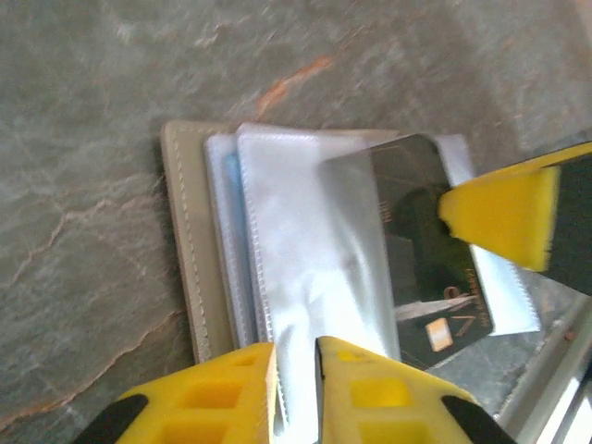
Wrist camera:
Prompt: Can you measure the spot at 91,278 to the dark credit card seen at 416,240?
A: 13 millimeters
B: 26 millimeters
C: 109 millimeters
D: 53 millimeters
Response: C

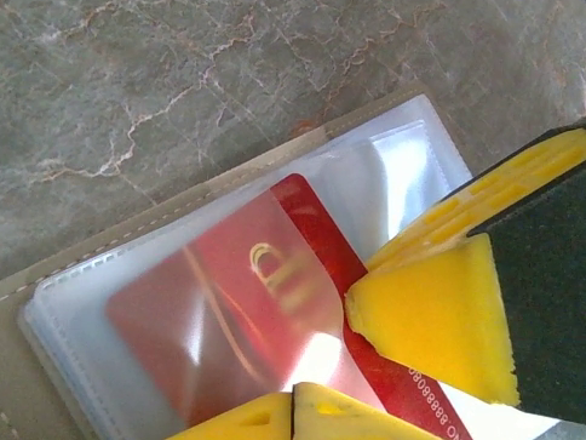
Prompt: Can you measure the desk seen at 155,52 to the red card seen at 216,307?
A: 121 millimeters
B: 67 millimeters
Response: B

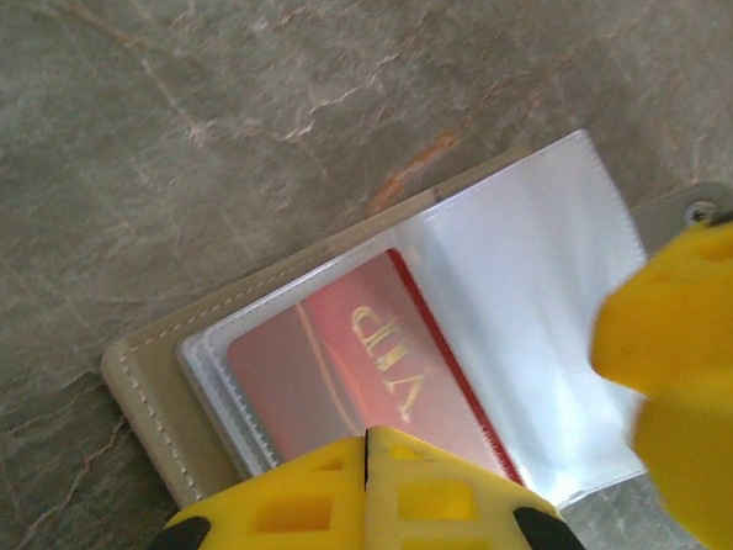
Prompt: Can you measure the red card seen at 338,361 to the spot at 431,49?
A: 120 millimeters
B: 73 millimeters
Response: A

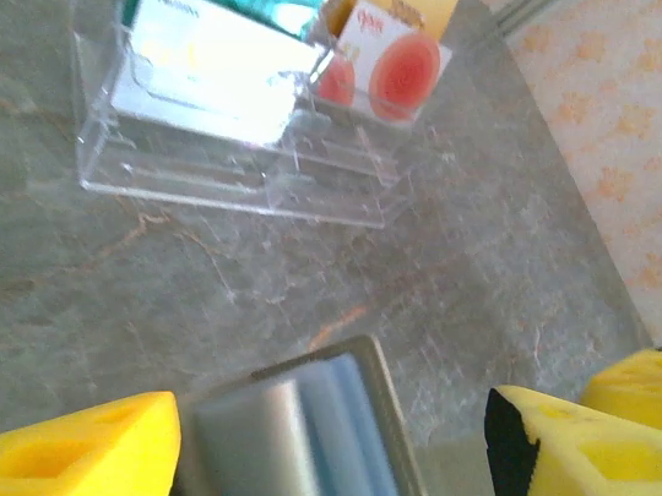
Prompt: Can you measure the spot at 421,431 to the spot at 12,30?
A: 614 millimeters
B: 199 millimeters
C: 290 millimeters
D: 422 millimeters
Response: C

